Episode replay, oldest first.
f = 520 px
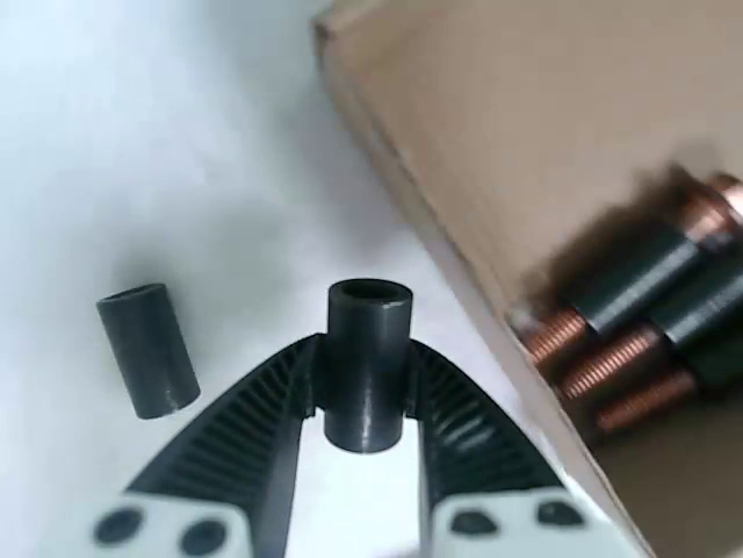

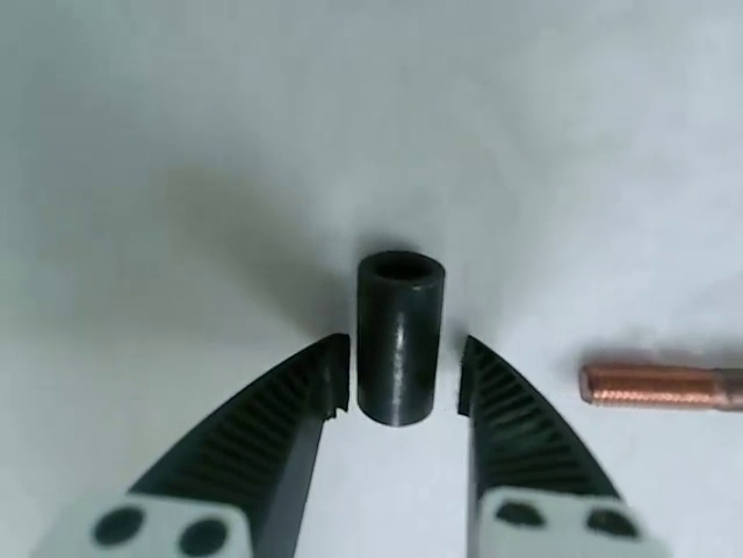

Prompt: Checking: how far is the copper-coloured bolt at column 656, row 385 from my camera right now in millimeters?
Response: 121 millimeters

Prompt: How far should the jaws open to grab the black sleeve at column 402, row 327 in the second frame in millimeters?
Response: 19 millimeters

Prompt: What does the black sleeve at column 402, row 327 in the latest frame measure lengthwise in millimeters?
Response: 41 millimeters

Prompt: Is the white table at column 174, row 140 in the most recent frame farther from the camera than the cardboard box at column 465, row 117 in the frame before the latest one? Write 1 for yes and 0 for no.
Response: 0

